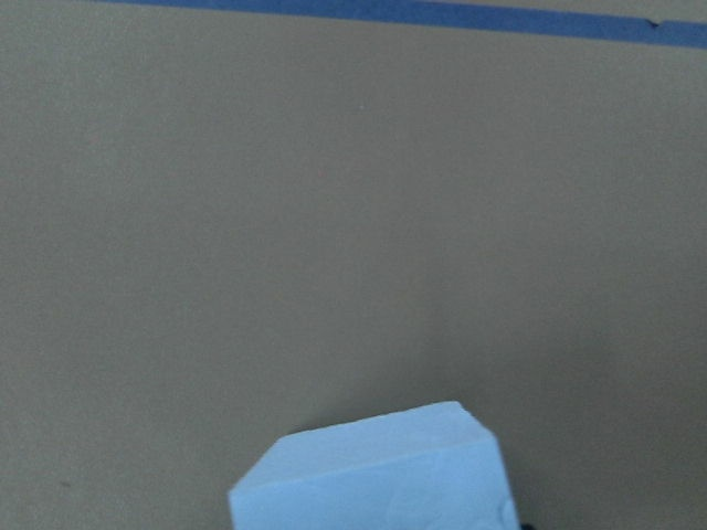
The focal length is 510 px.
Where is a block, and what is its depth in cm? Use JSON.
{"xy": [376, 475], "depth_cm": 11.4}
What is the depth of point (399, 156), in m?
0.189
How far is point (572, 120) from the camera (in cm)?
18.6
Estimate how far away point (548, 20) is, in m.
0.192
